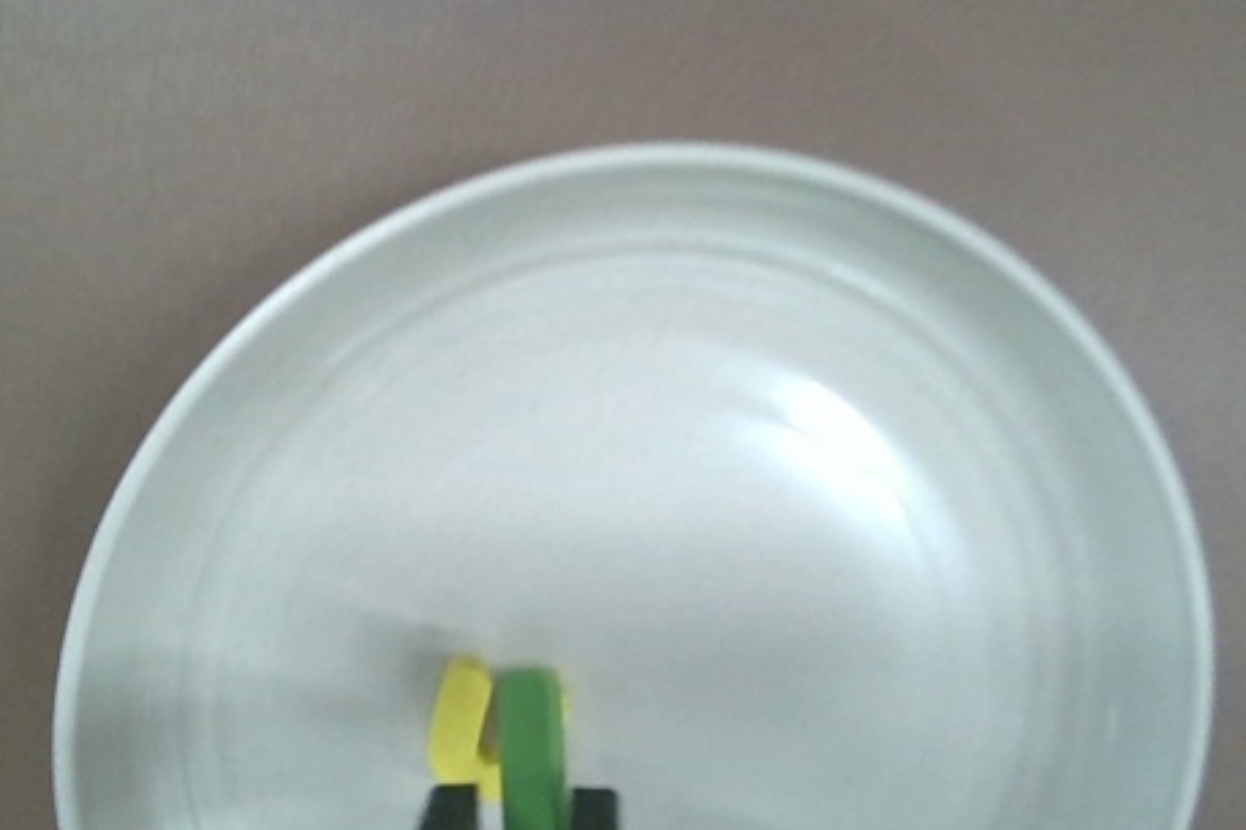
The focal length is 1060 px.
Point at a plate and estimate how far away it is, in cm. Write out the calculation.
Position in the image: (716, 434)
Opposite edges: (110, 509), (1209, 642)
Span in pixels = √((1209 - 110)² + (642 - 509)²) = 1107 px
True span ≈ 18.8 cm
Distance from the camera = focal length × true span / span in pixels = 1060 × 18.8 / 1107 = 18.0 cm
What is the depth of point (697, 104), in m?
0.188
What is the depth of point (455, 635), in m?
0.191
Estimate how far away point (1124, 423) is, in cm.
18.2
